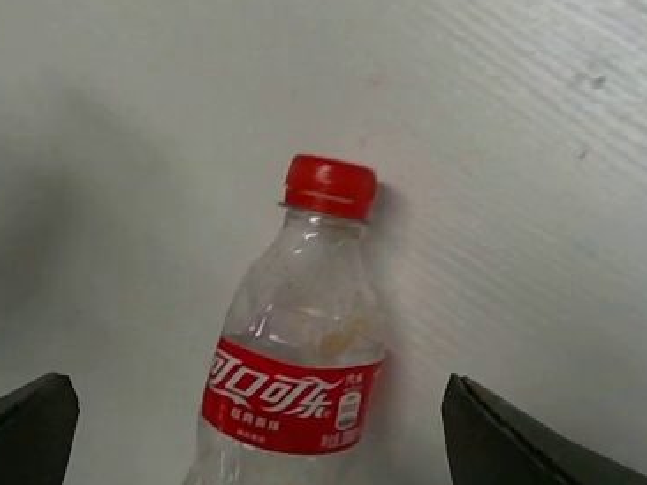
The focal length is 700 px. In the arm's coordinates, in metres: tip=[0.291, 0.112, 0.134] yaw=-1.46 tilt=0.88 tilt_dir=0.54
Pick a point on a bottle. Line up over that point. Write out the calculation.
Bottle: pixel (301, 347)
Spot straight below the gripper: (419, 327)
Error right in the picture: about -0.022 m
Error up in the picture: about -0.003 m
Picture right, in the arm's axes = (cos(yaw), sin(yaw)) = (cos(-1.46), sin(-1.46)) = (0.111, -0.994)
Picture up, in the arm's axes = (-sin(yaw), cos(yaw)) = (0.994, 0.111)
Move = error right * picture right + error up * picture up = -0.022 * (0.111, -0.994) + (-0.003) * (0.994, 0.111) = (-0.005, 0.022) m
New position = tip + move = (0.291, 0.112) + (-0.005, 0.022) = (0.286, 0.134) m
Length of the move = sqrt((-0.005)^2 + 0.022^2) = 0.023 m
Lined up to begin with (within 0.02 m)? 0.023 >= 0.02, so no
